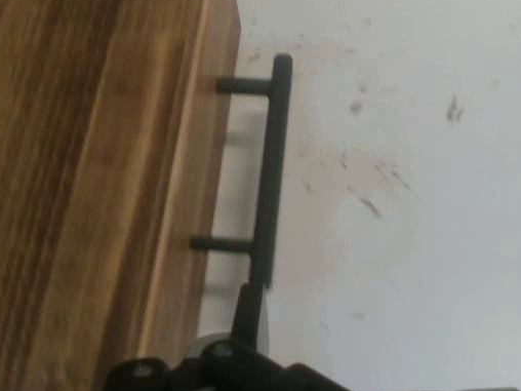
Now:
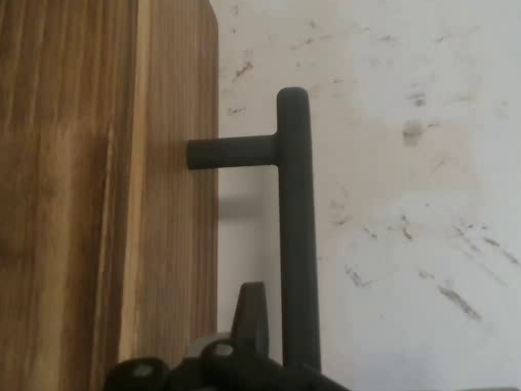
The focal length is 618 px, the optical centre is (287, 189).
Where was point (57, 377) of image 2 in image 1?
[147, 145]
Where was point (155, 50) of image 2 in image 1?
[211, 12]
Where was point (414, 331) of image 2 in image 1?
[340, 221]
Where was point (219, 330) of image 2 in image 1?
[216, 207]
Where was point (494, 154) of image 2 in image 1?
[405, 125]
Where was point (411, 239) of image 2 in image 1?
[346, 168]
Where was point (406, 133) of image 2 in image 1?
[352, 107]
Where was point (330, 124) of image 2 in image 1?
[305, 96]
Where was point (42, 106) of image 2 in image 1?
[152, 23]
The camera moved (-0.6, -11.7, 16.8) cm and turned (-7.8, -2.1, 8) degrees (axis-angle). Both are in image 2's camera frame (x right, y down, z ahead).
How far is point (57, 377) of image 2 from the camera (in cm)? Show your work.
Same point in image 1: (147, 145)
Lens distortion: small
Without the rotation = (147, 145) rotated by (7.8, 2.1, -8) degrees = (158, 79)
Parallax in y = 79 - 377 = -298 px
Pixels from centre = 79 - 189 = -110 px
Depth = (focal length * move down - pixels from centre * move ahead) / parallax = (618 * (-11.7) - (-110) * 16.8) / (-298) = (-7230.6 - (-1848)) / (-298) = -5382.6 / (-298) = 18.1 cm
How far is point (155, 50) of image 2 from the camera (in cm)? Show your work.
Same point in image 1: (211, 12)
Lens distortion: small
Without the rotation = (211, 12) rotated by (7.8, 2.1, -8) degrees = (200, -70)
Parallax in y = -70 - 50 = -120 px
Pixels from centre = -70 - 189 = -259 px
Depth = (focal length * move down - pixels from centre * move ahead) / parallax = (618 * (-11.7) - (-259) * 16.8) / (-120) = (-7230.6 - (-4351.2)) / (-120) = -2879.4 / (-120) = 24.0 cm
